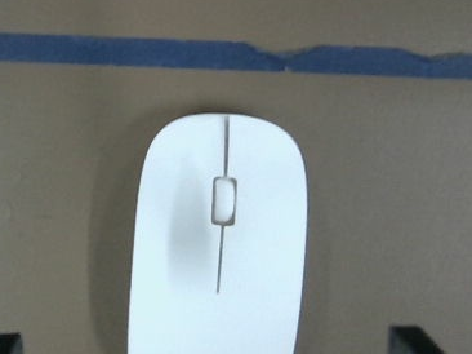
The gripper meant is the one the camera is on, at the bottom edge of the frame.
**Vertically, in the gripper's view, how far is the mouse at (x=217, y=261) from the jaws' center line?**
1.1 centimeters up

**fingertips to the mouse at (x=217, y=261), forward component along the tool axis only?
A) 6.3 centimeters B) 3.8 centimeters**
B) 3.8 centimeters

